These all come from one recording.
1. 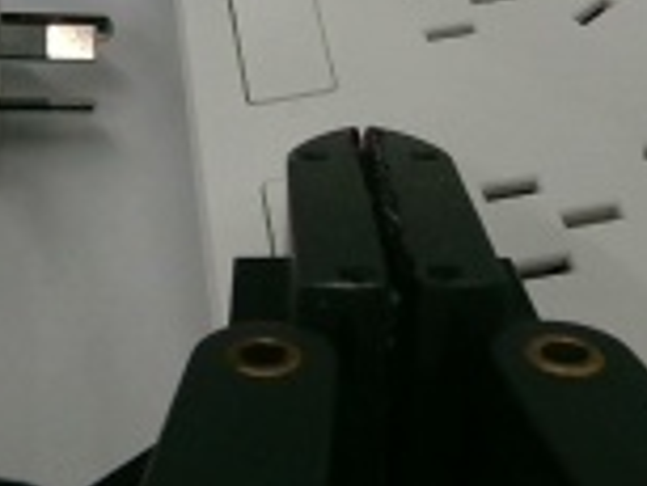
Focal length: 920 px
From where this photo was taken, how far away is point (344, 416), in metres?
~0.078 m
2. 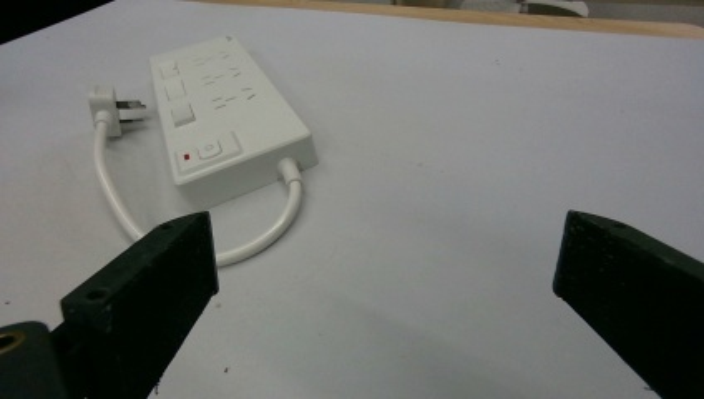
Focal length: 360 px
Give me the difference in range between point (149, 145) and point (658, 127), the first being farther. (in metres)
~0.048 m
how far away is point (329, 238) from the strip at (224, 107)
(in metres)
~0.132 m
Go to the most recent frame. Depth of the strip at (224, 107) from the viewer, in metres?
~0.256 m
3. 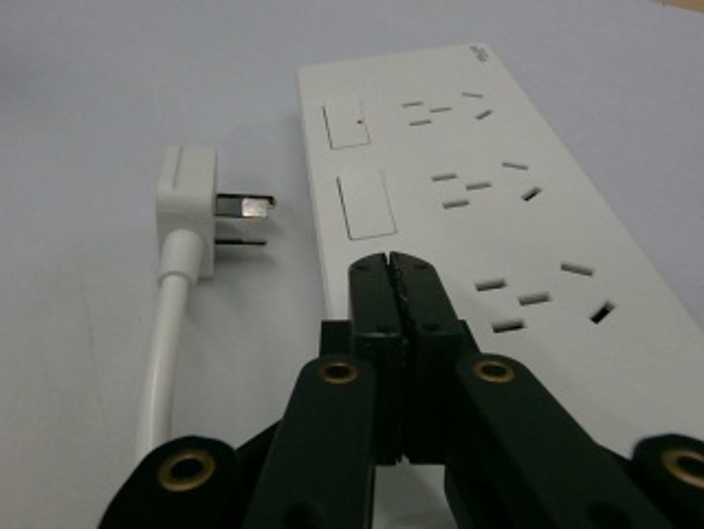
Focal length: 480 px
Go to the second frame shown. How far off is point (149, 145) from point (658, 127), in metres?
~0.356 m
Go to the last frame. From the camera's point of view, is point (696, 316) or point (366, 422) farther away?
point (696, 316)
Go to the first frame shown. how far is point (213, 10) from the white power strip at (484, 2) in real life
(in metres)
~0.044 m
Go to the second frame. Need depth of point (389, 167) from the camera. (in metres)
~0.230 m
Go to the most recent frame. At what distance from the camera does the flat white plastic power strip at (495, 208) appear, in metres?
~0.140 m
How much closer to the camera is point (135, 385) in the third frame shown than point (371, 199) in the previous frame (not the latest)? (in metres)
0.073 m
